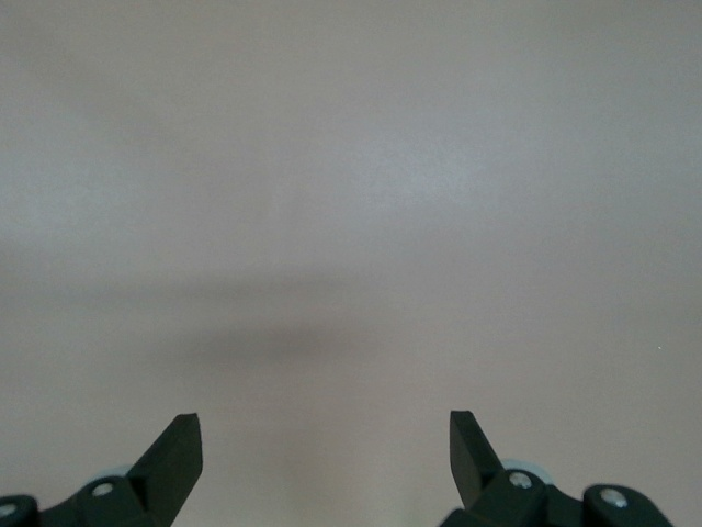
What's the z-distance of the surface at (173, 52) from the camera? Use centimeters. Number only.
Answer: 59.2
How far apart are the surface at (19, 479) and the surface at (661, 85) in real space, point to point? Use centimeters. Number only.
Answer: 114.1
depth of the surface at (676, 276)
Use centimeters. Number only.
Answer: 61.4
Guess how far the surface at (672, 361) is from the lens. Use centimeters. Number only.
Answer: 63.0
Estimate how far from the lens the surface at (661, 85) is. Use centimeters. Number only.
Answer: 58.2
